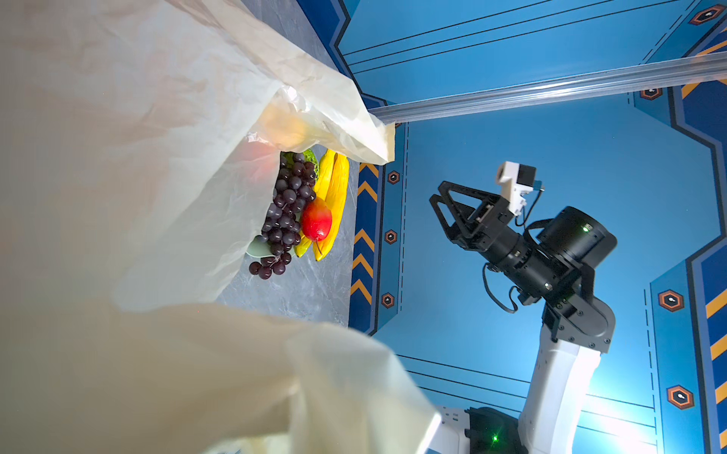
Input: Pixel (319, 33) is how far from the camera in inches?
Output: Roughly 24.9 in.
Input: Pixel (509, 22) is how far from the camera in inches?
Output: Roughly 22.4 in.
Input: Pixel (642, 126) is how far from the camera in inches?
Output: Roughly 25.9 in.
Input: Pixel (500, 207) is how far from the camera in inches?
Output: Roughly 13.6 in.
